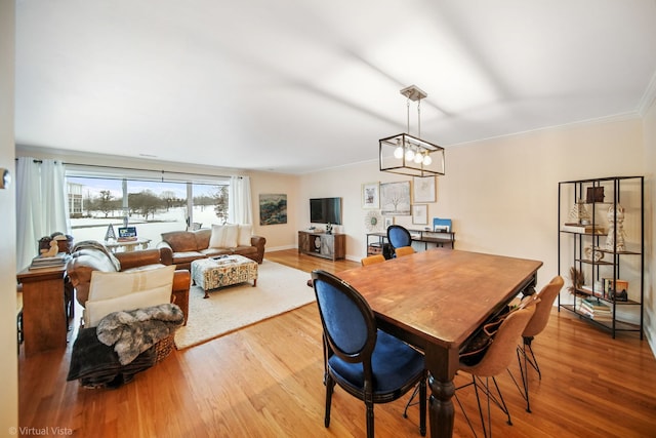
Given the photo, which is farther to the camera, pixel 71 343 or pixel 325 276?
pixel 71 343

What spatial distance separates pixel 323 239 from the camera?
610cm

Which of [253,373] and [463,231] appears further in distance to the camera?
[463,231]

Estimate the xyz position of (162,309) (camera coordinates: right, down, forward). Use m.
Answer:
(-1.38, 0.75, 2.02)

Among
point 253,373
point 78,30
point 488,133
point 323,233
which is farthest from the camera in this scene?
point 323,233

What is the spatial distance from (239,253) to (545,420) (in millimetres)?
4791

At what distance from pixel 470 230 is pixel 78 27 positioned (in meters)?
4.67

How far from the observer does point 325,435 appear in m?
1.40

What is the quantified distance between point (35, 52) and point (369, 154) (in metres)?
4.22

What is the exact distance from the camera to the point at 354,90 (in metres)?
2.14

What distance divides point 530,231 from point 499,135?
1.42 m

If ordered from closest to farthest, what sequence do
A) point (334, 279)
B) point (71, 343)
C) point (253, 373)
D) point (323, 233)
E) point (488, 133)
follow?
point (334, 279)
point (253, 373)
point (71, 343)
point (488, 133)
point (323, 233)

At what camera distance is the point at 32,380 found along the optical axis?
5.95 feet

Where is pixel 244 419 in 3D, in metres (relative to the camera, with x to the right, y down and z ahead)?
(-0.52, 1.24, 1.51)

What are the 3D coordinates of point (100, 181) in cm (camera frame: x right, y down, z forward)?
(-445, -74, 475)

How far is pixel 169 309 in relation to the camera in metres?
2.05

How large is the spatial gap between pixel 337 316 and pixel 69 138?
15.5 ft

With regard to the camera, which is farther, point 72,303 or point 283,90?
point 72,303

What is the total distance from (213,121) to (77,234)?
399 cm

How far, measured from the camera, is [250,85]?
2.05 meters

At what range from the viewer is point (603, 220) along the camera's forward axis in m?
2.82

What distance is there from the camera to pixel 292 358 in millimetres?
2115

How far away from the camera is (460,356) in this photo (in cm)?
133
